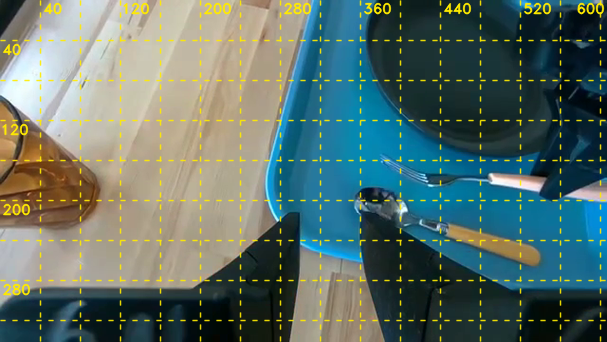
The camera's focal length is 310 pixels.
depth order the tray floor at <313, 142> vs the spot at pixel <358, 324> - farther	The tray floor at <313, 142>.
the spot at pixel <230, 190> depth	308 mm.
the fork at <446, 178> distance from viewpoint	327 mm.
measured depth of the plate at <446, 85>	363 mm.
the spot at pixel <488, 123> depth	350 mm.
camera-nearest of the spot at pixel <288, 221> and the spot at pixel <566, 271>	The spot at pixel <288, 221>.
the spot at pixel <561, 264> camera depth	309 mm.
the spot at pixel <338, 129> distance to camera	337 mm.
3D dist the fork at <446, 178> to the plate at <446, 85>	116 mm.
